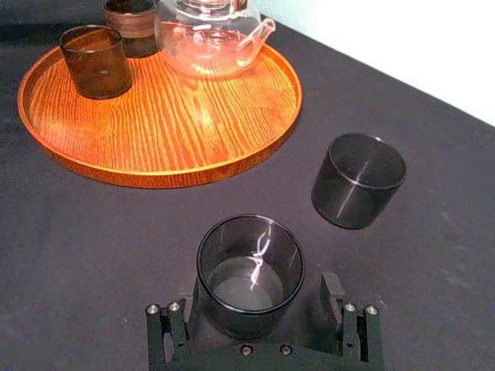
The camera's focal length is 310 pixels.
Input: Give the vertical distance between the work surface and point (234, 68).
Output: Its height is 0.024 metres.
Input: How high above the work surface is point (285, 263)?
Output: Its height is 0.027 metres.
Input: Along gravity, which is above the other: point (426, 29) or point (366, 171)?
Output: Point (426, 29) is higher.
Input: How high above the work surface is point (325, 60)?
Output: Its height is 0.000 metres.
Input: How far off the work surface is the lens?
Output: It's 0.224 metres up.
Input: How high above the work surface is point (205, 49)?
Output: It's 0.046 metres up.
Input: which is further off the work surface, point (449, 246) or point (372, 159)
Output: It's point (372, 159).
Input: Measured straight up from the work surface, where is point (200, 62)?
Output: Its height is 0.030 metres.
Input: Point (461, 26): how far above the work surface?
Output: Its height is 0.088 metres.
